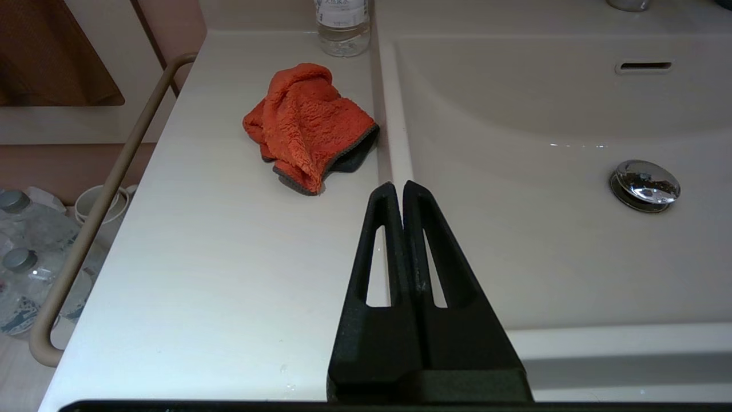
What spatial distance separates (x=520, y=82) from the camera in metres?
0.435

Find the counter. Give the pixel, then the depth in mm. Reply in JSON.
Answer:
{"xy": [229, 258], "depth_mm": 294}

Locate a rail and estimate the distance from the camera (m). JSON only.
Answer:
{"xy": [91, 229], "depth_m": 0.355}

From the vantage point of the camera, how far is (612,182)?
42.5 cm

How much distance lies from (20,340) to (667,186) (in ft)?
3.320

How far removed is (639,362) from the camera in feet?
0.677

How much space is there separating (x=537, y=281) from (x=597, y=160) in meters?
0.209

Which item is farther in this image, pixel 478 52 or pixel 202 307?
pixel 478 52

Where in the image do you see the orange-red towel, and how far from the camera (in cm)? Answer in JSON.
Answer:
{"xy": [305, 123], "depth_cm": 32.4}

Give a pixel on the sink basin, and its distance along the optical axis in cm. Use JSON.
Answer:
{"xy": [543, 258], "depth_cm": 35.6}

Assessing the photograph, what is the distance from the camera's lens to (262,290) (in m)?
0.276

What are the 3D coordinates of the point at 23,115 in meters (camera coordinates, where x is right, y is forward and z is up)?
(-0.580, 0.625, 0.164)

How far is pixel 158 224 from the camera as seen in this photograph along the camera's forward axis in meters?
0.312

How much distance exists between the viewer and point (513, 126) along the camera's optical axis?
18.21 inches

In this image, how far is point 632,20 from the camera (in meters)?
0.423

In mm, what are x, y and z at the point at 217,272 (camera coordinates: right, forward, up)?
(-115, 286, -46)

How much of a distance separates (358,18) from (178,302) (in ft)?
1.198

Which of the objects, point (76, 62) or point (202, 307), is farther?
point (76, 62)

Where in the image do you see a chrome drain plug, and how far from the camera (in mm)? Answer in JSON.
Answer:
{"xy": [645, 183], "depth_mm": 416}

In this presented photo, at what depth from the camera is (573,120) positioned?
0.458m

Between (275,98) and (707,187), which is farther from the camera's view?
(707,187)

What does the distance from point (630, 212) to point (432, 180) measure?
0.223 metres
